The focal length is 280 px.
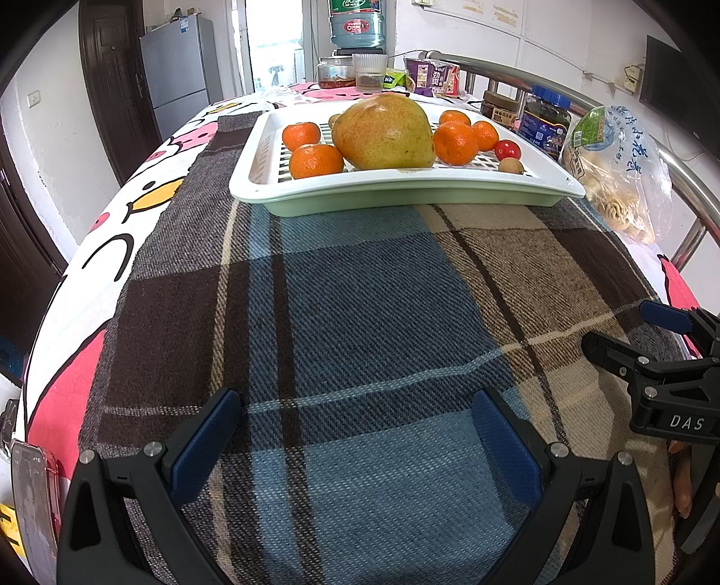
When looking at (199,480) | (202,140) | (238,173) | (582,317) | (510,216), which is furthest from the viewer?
(202,140)

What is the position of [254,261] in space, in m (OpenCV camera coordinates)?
(-0.062, -0.030, 0.160)

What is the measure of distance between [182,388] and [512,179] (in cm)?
24.4

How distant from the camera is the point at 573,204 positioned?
227 millimetres

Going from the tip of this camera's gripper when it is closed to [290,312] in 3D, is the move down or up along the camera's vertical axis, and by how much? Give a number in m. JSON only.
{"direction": "up", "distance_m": 0.034}

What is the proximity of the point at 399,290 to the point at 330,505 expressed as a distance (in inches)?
4.28

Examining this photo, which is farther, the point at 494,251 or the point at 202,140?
the point at 202,140

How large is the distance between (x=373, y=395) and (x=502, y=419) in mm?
54

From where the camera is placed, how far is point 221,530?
74 mm

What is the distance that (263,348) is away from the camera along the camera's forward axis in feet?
0.410

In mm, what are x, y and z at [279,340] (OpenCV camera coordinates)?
(-36, 14, 128)

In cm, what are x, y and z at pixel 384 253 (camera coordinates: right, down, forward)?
(1.7, -3.4, 16.2)

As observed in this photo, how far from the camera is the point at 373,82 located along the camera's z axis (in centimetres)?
50.6

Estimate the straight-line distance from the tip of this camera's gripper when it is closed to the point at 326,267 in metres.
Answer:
0.066

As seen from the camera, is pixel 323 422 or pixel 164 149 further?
pixel 164 149

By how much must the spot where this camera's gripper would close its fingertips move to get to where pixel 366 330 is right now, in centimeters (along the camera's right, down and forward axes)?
(0.6, -2.5, 0.1)

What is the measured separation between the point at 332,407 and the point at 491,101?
1.818 ft

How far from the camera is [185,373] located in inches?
4.54

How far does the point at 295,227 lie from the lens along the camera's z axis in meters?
0.179

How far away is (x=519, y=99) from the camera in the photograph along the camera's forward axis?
1.554ft

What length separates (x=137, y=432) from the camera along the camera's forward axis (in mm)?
94

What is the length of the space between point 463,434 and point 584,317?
0.394ft

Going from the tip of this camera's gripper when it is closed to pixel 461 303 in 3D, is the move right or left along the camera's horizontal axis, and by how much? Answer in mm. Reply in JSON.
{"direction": "right", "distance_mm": 57}

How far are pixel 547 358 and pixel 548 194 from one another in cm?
16.3

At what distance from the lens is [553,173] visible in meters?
0.213

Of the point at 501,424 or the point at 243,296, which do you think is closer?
the point at 501,424

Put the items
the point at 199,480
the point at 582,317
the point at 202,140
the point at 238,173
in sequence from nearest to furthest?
the point at 199,480 → the point at 582,317 → the point at 238,173 → the point at 202,140
